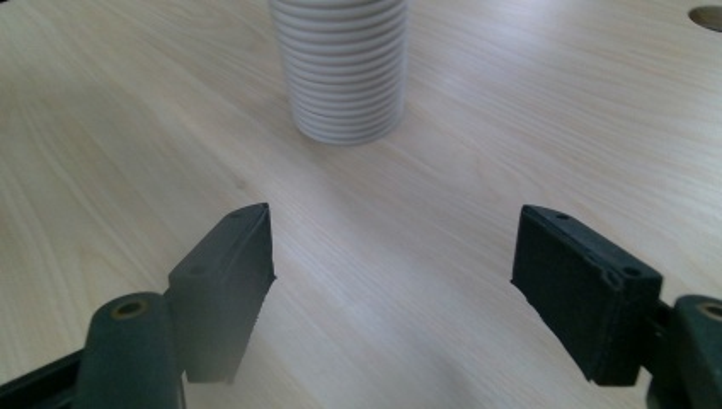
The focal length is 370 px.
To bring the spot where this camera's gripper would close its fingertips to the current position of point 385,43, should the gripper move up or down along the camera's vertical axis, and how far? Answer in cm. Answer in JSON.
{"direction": "up", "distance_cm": 8.5}

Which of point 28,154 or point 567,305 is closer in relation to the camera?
point 567,305

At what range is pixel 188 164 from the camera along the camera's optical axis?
0.219 meters

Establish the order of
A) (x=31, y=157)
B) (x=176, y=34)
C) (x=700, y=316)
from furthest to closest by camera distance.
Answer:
1. (x=176, y=34)
2. (x=31, y=157)
3. (x=700, y=316)

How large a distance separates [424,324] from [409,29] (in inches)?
9.70

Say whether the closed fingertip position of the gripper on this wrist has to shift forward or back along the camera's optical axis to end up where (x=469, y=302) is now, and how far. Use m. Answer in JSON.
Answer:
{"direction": "forward", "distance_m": 0.045}

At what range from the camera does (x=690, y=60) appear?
259mm

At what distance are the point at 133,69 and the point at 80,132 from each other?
2.95 inches

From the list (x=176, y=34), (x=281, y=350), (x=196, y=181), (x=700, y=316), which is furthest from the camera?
(x=176, y=34)

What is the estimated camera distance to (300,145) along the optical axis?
22.4 cm

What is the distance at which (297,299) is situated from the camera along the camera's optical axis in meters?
0.162

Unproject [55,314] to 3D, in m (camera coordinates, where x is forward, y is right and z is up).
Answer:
(0.163, -0.136, -0.049)

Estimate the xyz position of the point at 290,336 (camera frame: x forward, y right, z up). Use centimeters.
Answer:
(15.2, -2.9, -5.5)

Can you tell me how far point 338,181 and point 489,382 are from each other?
120 millimetres

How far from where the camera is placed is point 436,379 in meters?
0.139

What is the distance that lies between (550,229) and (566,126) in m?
0.167

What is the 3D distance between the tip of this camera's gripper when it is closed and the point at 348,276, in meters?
0.063

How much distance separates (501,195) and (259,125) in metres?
0.153

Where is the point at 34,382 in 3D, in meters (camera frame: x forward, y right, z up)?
(0.055, -0.049, -0.027)

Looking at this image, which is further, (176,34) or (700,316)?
(176,34)

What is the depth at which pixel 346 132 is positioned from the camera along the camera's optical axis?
214mm

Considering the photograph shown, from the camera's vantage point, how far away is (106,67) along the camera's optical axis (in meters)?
0.294

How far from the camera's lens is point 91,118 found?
25.2 centimetres

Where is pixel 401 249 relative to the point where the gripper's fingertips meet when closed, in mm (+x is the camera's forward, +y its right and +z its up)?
(63, 10, -15)

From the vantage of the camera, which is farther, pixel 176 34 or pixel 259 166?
pixel 176 34

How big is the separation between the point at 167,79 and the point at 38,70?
11.6cm

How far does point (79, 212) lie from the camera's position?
0.656 feet
